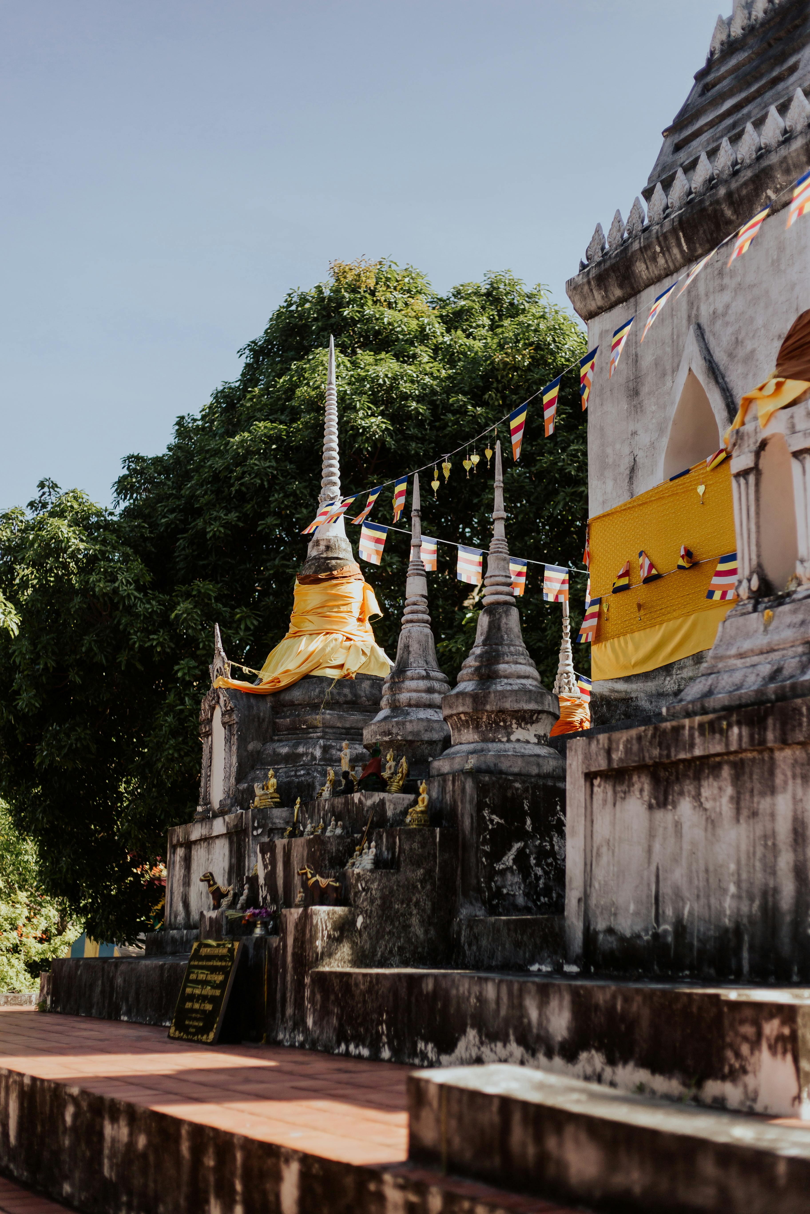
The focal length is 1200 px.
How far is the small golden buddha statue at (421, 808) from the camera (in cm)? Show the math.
Edges: (422, 781), (424, 826)
Actual size ≈ 33.8 cm
Apparent size = √((424 - 422)² + (826 - 781)²) = 45 px
Distance = focal length · actual size / apparent size = 1200 · 33.8 / 45 = 901.3 cm
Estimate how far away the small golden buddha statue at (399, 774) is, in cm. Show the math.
Edges: (404, 756), (390, 793)
Actual size ≈ 32.7 cm
Apparent size = √((404 - 390)² + (793 - 756)²) = 40 px
Distance = focal length · actual size / apparent size = 1200 · 32.7 / 40 = 981.0 cm
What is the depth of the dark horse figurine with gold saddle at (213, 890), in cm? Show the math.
Edges: (202, 875), (227, 895)
Actual size ≈ 30.3 cm
Apparent size = √((227 - 202)² + (895 - 875)²) = 32 px
Distance = focal length · actual size / apparent size = 1200 · 30.3 / 32 = 1136.2 cm
